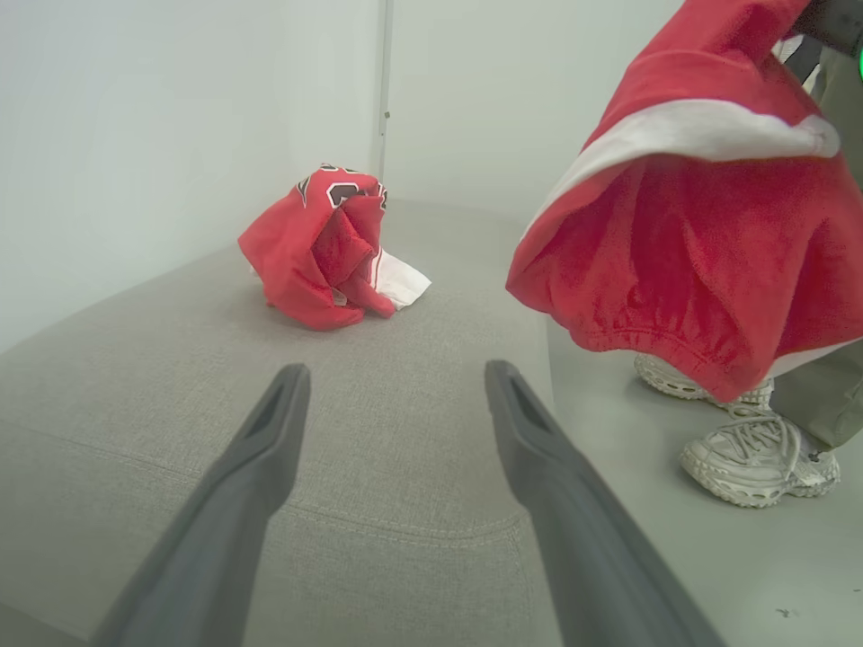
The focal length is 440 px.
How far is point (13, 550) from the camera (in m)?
0.355
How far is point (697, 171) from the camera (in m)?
0.234
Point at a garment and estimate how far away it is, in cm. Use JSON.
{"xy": [830, 396], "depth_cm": 62.4}
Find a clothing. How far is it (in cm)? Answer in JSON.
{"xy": [330, 275], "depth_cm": 41.7}
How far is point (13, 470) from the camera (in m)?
0.329
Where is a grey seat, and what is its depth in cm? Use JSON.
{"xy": [91, 423], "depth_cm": 33.2}
